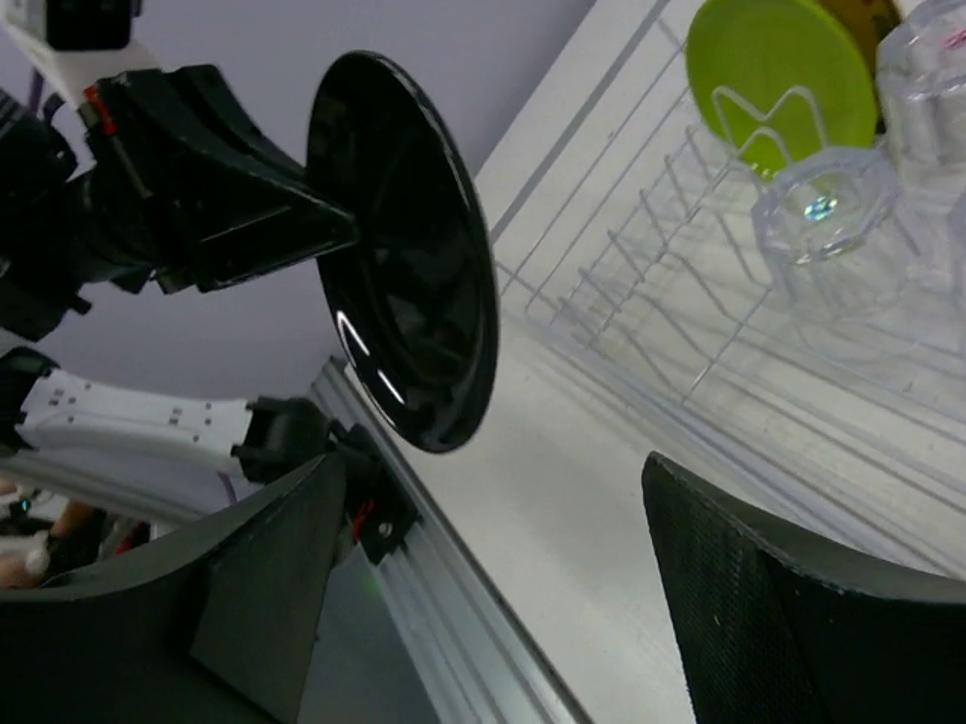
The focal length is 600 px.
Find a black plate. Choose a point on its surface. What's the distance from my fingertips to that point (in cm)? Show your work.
Where the fingertips would meet: at (489, 443), depth ≈ 14.9 cm
Black plate: at (411, 294), depth ≈ 24.2 cm
Forward = object depth − fingertip depth = 24.2 − 14.9 = 9.3 cm
Right of the fingertips ≈ -3.3 cm
Down from the fingertips ≈ -4.9 cm
Straight-line distance = √(forward² + right² + down²) = √(9.3² + (-3.3)² + (-4.9)²) = 11.0 cm
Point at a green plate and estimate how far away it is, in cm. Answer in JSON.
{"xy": [759, 49], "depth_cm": 37.5}
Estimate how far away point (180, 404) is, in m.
0.51
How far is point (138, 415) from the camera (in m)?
0.51
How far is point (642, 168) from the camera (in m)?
0.58
